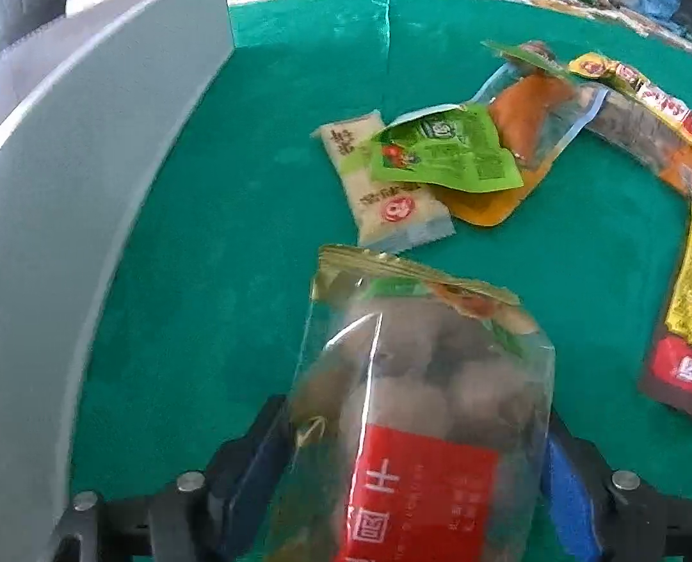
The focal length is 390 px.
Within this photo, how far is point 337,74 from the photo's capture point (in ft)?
0.91

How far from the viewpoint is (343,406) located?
0.09 metres

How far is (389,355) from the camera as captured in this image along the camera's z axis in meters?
0.09

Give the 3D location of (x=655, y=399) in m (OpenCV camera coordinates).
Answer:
(0.122, 0.047, 0.116)

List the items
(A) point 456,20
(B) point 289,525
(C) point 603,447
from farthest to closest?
1. (A) point 456,20
2. (C) point 603,447
3. (B) point 289,525

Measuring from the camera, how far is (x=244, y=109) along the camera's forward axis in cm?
25.8

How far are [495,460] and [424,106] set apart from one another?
0.746 feet

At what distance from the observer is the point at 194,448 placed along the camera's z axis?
13.3 cm

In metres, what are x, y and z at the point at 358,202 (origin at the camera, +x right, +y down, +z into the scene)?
(0.005, -0.036, 0.178)

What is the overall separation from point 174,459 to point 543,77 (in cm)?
29.9

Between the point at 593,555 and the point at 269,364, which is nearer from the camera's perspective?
the point at 593,555

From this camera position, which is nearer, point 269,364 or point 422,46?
point 269,364

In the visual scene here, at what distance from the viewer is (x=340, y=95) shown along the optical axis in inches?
10.11

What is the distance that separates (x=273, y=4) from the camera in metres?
0.43

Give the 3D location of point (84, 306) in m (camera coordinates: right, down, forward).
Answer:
(-0.128, 0.011, 0.161)

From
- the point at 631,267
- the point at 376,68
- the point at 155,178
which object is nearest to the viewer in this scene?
the point at 631,267

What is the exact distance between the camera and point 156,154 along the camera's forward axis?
0.23 meters

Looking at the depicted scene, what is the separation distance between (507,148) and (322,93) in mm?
140

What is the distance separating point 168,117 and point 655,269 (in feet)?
1.01

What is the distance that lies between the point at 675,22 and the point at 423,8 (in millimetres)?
1034

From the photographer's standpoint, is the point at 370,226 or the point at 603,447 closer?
the point at 603,447

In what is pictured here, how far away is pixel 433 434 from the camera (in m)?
0.08

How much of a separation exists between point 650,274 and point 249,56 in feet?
1.18
